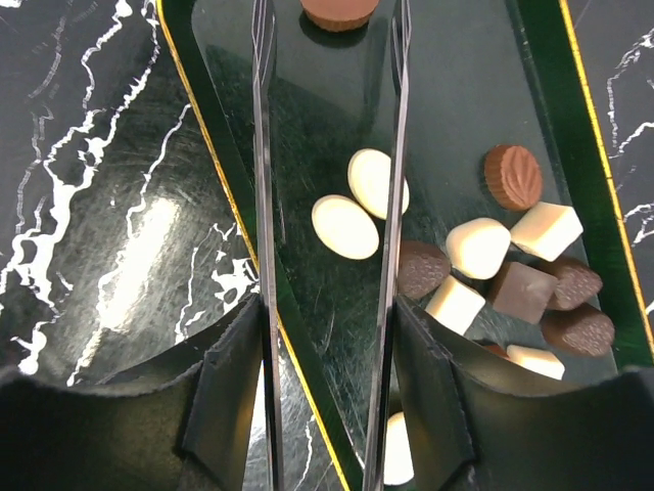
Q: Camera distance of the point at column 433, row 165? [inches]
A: 8.4 inches.
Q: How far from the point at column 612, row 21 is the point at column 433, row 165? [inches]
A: 4.9 inches.
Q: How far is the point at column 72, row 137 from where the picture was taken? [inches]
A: 7.9 inches.
